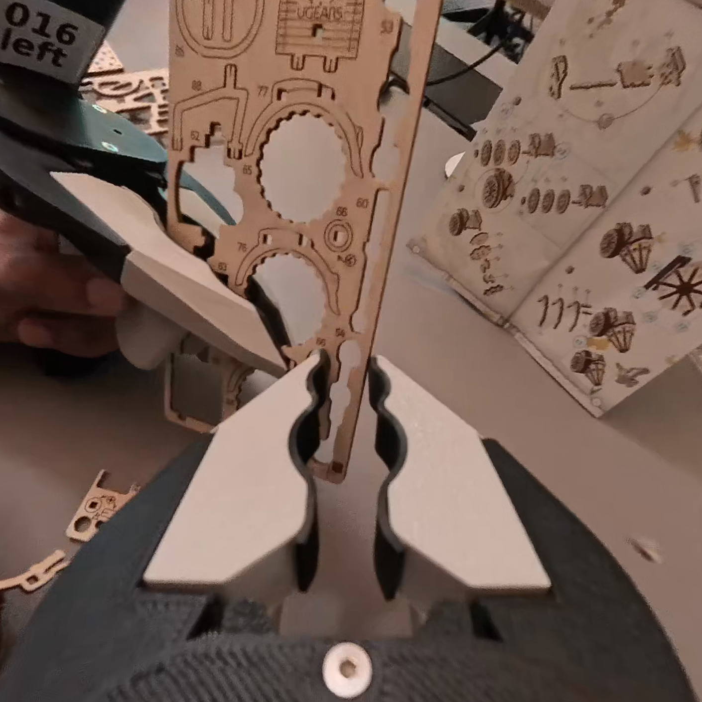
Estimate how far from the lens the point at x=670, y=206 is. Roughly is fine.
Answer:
As far as I can tell, the point at x=670, y=206 is 9 in from the camera.
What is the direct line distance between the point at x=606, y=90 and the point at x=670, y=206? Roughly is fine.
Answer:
The point at x=670, y=206 lies at a distance from the point at x=606, y=90 of about 3 in.
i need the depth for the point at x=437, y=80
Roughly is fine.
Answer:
The distance between the lens and the point at x=437, y=80 is 18 in.
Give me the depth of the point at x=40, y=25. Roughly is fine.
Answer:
Seen from the camera, the point at x=40, y=25 lies at a depth of 6 in.
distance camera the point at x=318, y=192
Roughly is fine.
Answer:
The photo places the point at x=318, y=192 at a depth of 13 in.
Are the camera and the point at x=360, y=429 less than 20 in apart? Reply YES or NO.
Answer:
YES.
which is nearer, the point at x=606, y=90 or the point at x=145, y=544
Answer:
Of the point at x=606, y=90 and the point at x=145, y=544, the one in front from the camera's view is the point at x=145, y=544.
